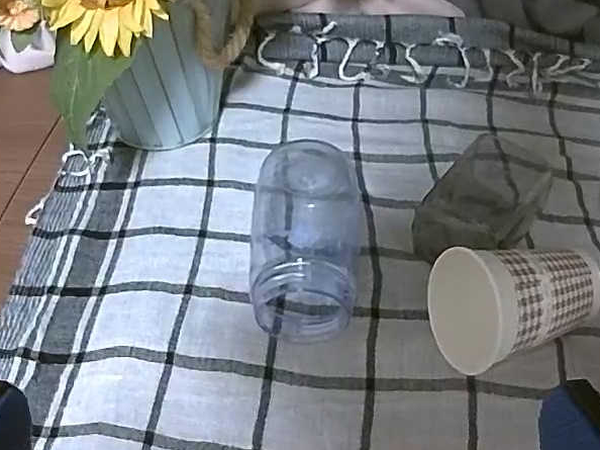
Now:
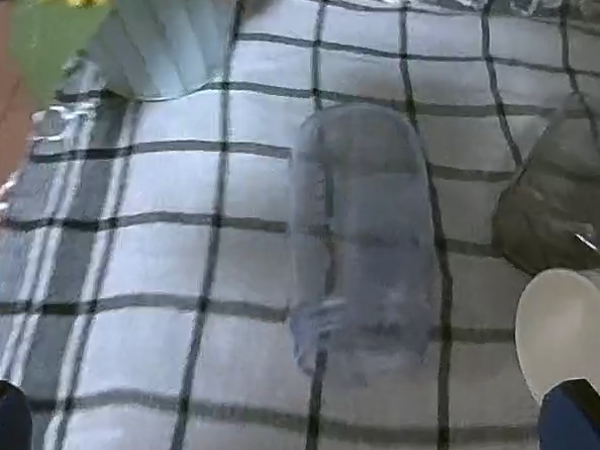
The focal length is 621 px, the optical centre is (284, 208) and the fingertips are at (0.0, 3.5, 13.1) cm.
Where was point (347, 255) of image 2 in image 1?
[298, 256]
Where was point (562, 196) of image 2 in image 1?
[472, 214]
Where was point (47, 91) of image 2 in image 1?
[77, 132]
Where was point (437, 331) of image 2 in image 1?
[367, 310]
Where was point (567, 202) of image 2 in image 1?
[475, 217]
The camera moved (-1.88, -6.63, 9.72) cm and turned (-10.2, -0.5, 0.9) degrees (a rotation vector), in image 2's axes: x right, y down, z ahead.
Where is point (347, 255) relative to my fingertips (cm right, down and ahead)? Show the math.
Match in image 1: (298, 256)
Lens distortion: small
Corrected for the turn = (298, 256) rotated by (10.2, 0.5, -0.9) degrees = (303, 145)
Shift in y = 145 − 255 = -110 px
Pixels from centre = 145 − 208 = -63 px
Depth = (focal length × move down − pixels from centre × move ahead) ÷ shift = (621 × (-6.63) − (-63) × 9.72) ÷ (-110) = (-4117.23 − (-612.36)) ÷ (-110) = -3504.87 ÷ (-110) = 31.9 cm
Right of the camera = (x − centre x) × depth ÷ focal length = (347 − 284) × 31.9 ÷ 621 = 3.2 cm
Down from the camera = (y − centre y) × depth ÷ focal length = (255 − 208) × 31.9 ÷ 621 = 2.4 cm
From the fingertips = (right, down, depth) − fingertips = (3.2, 2.4, 31.9) − (0.0, 3.5, 13.1) = (3.2, -1.1, 18.8) cm
Between the fingers? no
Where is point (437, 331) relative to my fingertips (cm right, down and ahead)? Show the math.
Match in image 1: (367, 310)
Lens distortion: small
Corrected for the turn = (367, 310) rotated by (10.2, 0.5, -0.9) degrees = (372, 197)
Shift in y = 197 − 331 = -134 px
Pixels from centre = 197 − 208 = -11 px
Depth = (focal length × move down − pixels from centre × move ahead) ÷ shift = (621 × (-6.63) − (-11) × 9.72) ÷ (-134) = (-4117.23 − (-106.92)) ÷ (-134) = -4010.31 ÷ (-134) = 29.9 cm
Right of the camera ≈ 7.6 cm
Down from the camera ≈ 6.1 cm
From the fingertips = (right, down, depth) − fingertips = (7.6, 6.1, 29.9) − (0.0, 3.5, 13.1) = (7.6, 2.6, 16.8) cm
Between the fingers? no
